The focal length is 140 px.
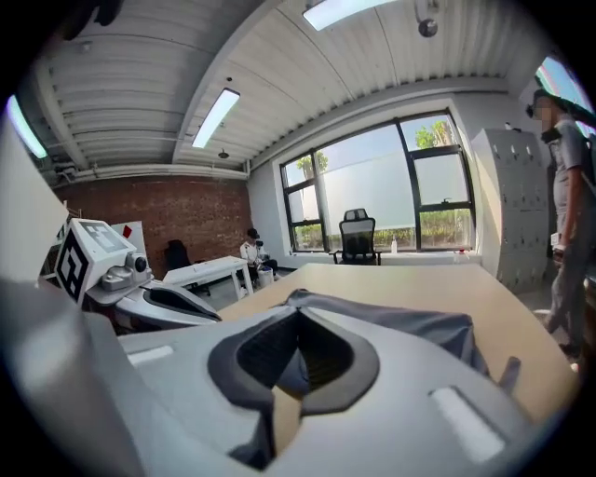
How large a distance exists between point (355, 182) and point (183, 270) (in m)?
2.805

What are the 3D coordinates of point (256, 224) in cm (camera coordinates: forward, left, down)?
(370.2, 116.5, -37.7)

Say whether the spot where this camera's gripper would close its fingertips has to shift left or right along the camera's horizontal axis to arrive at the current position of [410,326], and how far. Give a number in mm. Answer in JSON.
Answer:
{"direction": "right", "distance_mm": 269}

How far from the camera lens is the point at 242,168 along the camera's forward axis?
3415 millimetres

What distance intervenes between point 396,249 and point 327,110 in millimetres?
2589

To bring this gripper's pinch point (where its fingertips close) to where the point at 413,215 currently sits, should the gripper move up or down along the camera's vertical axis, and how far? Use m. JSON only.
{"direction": "up", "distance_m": 0.415}

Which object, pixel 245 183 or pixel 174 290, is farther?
pixel 245 183

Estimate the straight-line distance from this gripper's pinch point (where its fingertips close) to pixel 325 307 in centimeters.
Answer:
34.9

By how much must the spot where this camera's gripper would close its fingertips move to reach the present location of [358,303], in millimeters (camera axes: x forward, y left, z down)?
(285, -190, 145)

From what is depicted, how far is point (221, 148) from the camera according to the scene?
240.5 centimetres

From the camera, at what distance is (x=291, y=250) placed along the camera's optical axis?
10.985 ft

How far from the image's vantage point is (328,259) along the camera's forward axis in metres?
2.570

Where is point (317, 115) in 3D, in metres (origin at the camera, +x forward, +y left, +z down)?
(1.988, -0.308, -2.157)

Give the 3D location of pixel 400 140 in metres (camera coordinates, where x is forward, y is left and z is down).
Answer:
(1.645, -1.590, -1.550)

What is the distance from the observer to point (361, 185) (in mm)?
2254

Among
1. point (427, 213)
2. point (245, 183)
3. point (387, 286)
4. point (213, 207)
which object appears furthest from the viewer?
point (245, 183)

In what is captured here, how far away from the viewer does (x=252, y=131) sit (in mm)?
2165

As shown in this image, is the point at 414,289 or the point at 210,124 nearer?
the point at 414,289

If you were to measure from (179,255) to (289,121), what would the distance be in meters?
3.189

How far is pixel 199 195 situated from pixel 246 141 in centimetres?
156.8

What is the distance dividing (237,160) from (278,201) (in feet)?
5.156

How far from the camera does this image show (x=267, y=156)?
289.9 cm

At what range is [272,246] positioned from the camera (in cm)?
344.3

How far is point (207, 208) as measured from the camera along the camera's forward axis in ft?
9.353

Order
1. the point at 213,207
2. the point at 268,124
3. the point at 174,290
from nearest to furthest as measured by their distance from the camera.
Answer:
the point at 174,290, the point at 268,124, the point at 213,207

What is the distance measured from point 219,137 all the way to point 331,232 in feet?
9.311

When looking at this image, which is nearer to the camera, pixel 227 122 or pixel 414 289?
pixel 414 289
